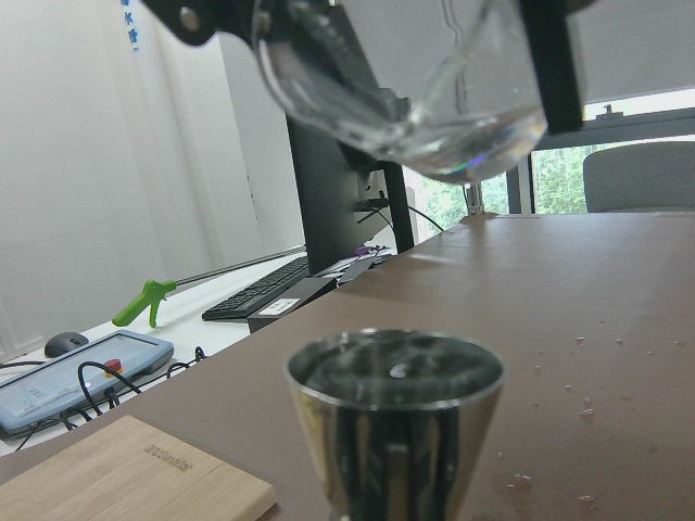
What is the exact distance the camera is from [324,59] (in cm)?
10.1

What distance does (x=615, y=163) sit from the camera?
1.932 meters

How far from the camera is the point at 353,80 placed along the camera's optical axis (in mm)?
101

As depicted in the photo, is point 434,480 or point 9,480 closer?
point 434,480

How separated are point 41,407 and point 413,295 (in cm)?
62.3

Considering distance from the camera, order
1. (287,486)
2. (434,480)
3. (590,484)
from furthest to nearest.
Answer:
(287,486) > (590,484) > (434,480)

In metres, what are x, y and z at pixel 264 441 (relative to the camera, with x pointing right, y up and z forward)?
(-0.082, -0.175, 0.496)

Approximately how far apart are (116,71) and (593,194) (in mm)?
2304

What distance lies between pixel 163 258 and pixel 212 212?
18.80 inches

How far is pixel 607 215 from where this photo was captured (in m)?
1.112

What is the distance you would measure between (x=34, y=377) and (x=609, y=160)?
1.979 metres

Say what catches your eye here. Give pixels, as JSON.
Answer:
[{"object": "clear glass", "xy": [402, 88]}]

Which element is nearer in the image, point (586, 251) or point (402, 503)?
point (402, 503)

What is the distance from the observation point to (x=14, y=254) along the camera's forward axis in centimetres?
219.9

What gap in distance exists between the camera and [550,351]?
574 mm

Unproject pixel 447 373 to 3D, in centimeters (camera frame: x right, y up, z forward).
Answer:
(2.9, -3.2, 14.6)

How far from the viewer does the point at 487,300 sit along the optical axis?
754 mm

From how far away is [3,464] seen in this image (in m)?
0.513
